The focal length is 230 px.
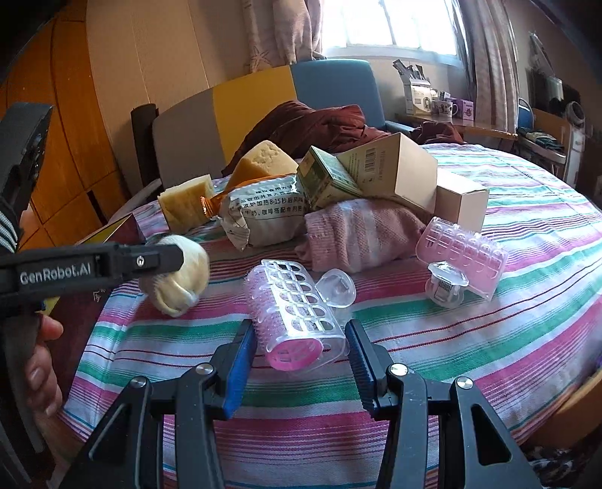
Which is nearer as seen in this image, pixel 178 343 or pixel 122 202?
pixel 178 343

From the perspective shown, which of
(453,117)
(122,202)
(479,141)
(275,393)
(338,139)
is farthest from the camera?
(122,202)

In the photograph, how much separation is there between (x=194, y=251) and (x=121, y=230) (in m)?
0.18

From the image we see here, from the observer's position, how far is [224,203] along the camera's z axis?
0.610 ft

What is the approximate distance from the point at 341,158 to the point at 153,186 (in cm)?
103.6

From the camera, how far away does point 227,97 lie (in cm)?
78.3

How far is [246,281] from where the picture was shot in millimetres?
129

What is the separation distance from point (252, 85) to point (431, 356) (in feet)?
3.58

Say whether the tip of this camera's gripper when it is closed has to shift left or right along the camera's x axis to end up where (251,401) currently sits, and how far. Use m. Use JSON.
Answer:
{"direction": "left", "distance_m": 0.026}

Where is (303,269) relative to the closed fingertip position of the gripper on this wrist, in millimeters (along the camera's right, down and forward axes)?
(1, -33, 10)

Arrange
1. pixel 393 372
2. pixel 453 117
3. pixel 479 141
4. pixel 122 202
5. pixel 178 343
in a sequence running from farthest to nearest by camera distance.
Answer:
pixel 122 202
pixel 453 117
pixel 479 141
pixel 178 343
pixel 393 372

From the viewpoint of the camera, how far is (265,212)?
0.17m

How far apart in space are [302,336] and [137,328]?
5.98 inches

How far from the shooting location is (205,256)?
0.16 metres

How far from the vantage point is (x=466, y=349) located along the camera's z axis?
0.316ft

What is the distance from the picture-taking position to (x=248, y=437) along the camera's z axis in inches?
3.35

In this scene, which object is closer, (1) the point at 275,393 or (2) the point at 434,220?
(1) the point at 275,393

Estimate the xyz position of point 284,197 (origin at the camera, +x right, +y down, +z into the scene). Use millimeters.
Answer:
(-12, -52, 176)

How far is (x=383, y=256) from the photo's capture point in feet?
0.49

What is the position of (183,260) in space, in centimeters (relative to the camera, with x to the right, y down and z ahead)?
(-7.6, -0.2, 13.6)

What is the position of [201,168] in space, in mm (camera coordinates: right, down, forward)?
(-449, -431, 917)

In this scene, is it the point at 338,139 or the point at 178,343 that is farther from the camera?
the point at 338,139

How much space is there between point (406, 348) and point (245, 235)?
0.427 feet

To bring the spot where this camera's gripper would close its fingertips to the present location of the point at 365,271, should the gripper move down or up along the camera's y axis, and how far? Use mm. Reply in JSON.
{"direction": "up", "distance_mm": 31}

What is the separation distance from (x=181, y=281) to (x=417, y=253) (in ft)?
0.52

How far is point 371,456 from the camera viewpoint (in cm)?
7.1

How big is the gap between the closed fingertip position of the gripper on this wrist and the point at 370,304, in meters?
0.04
